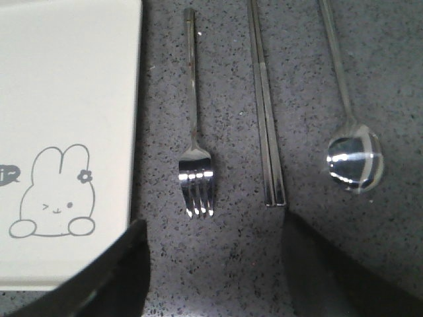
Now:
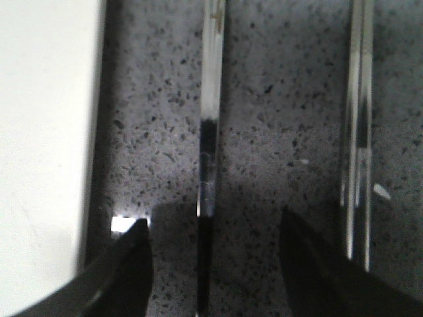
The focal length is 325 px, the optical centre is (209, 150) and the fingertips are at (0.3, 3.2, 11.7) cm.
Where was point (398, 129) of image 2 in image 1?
[277, 55]
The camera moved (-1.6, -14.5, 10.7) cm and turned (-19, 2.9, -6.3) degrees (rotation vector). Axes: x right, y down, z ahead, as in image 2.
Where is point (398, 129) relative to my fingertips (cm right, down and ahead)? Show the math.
Match in image 1: (277, 55)
Lens distortion: small
With the camera's turn undone = (277, 55) rotated by (19, -2.9, 6.3) degrees = (288, -69)
Disparity in y = -69 - 129 = -198 px
Pixels from centre = -69 - 150 = -219 px
Depth = (focal length · move down - pixels from centre · move ahead) / disparity = (325 · (-14.5) - (-219) · 10.7) / (-198) = (-4712.5 - (-2343.3)) / (-198) = -2369.2 / (-198) = 12.0 cm
Right of the camera = (x - centre x) · depth / focal length = (398 - 209) · 12.0 / 325 = 7.0 cm
Down from the camera = (y - centre y) · depth / focal length = (129 - 150) · 12.0 / 325 = -0.8 cm
Offset = (right, down, depth) - fingertips = (7.0, -0.8, 12.0) - (0.3, 3.2, 11.7) = (6.7, -4.0, 0.3) cm
Between the fingers? no
